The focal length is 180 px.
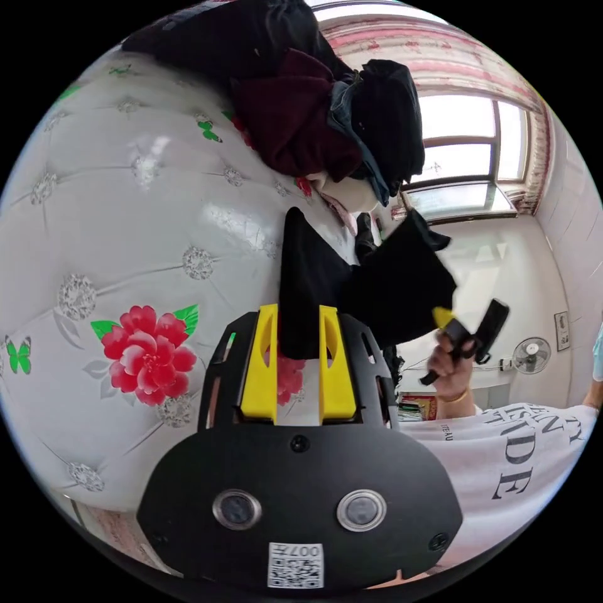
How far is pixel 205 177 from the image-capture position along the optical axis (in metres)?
0.182

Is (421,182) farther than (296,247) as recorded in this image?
Yes

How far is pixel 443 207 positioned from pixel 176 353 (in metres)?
3.022

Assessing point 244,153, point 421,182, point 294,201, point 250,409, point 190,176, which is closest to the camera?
point 250,409

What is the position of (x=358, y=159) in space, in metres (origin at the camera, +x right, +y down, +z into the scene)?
(0.149, -0.398, 0.366)

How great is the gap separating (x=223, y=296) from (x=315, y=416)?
0.297m

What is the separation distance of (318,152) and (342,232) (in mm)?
358

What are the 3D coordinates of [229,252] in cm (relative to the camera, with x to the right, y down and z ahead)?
(-9.9, -7.2, 21.7)

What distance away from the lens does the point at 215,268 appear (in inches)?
7.77

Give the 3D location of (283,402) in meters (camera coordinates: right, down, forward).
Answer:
(-0.033, 0.158, 0.264)

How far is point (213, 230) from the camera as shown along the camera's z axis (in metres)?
0.196

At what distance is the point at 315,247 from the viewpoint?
0.369m

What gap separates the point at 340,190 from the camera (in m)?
0.493

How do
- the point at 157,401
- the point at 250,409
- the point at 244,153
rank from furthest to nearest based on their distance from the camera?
the point at 244,153 > the point at 157,401 > the point at 250,409

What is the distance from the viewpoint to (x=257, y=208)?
0.878ft

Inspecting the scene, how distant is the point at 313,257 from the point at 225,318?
0.725ft

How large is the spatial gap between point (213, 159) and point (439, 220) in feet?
7.858

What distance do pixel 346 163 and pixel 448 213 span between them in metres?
2.579

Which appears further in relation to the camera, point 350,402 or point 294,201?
point 294,201

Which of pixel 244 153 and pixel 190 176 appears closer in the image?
pixel 190 176

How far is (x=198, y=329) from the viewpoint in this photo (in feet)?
0.559

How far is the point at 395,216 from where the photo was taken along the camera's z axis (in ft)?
6.548

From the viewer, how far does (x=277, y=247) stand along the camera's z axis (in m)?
0.304
